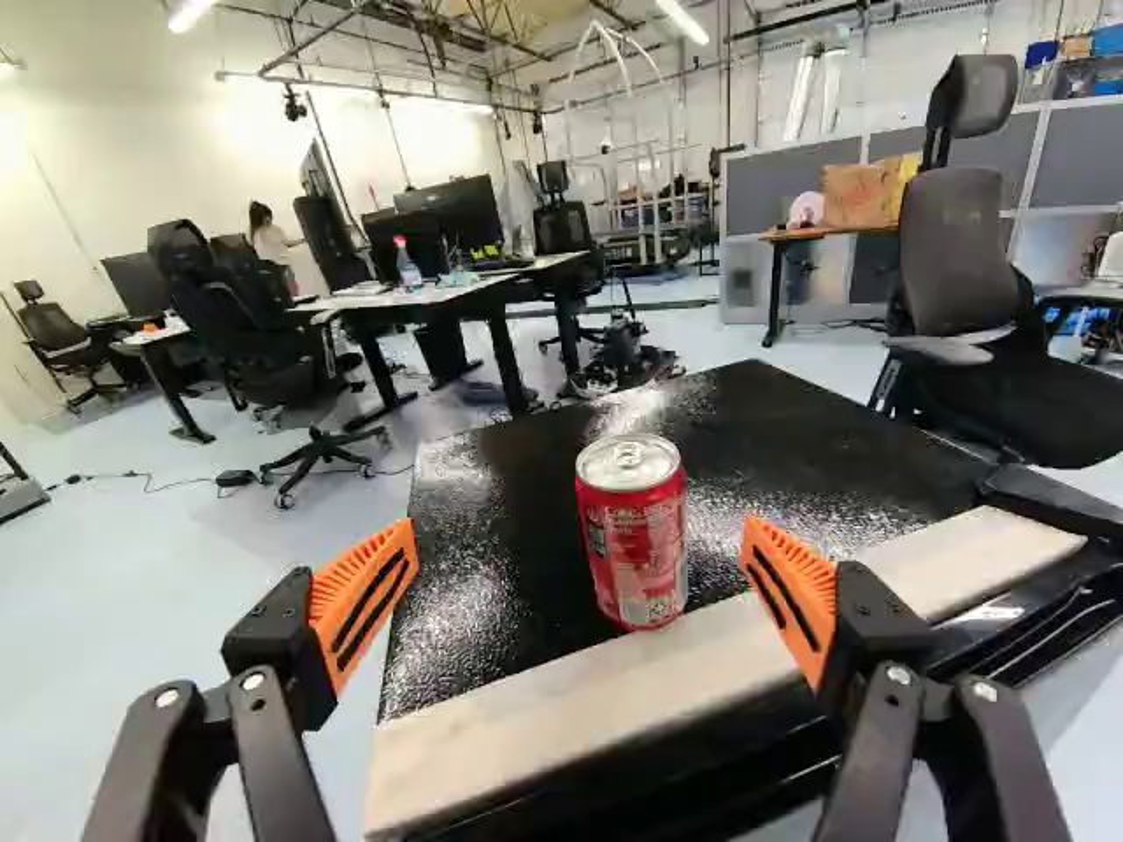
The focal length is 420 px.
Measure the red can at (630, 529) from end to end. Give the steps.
Actual span: about 10.9 cm
Edges: (628, 434), (634, 628)
Apparent span = sqrt((634 - 628)^2 + (628 - 434)^2) = 194 px
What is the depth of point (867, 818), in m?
0.077
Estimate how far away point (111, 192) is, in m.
3.997
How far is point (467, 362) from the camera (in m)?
3.628
